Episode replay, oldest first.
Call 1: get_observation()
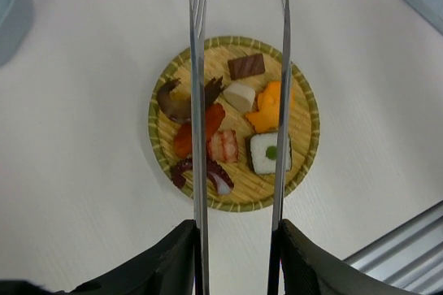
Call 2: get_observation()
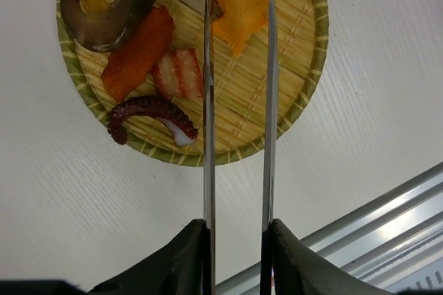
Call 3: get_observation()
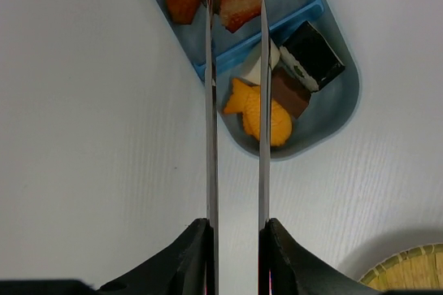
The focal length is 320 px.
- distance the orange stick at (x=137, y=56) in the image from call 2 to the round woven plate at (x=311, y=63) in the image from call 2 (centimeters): 12.0
